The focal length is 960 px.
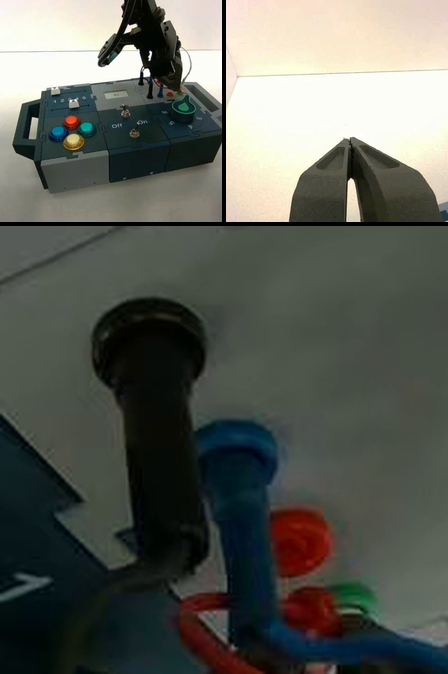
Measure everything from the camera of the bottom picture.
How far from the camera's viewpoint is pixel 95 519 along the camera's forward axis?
0.143 meters

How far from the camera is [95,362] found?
0.117 metres

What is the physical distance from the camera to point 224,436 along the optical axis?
13.0 centimetres

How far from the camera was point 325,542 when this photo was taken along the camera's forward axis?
0.150 m

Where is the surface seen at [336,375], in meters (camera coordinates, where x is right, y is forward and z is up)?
(0.015, 0.127, 0.010)

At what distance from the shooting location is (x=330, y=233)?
0.110 meters

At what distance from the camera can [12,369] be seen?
11.9cm

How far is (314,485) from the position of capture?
143mm

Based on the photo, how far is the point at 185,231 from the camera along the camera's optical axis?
108 millimetres

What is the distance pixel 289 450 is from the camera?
0.136 meters
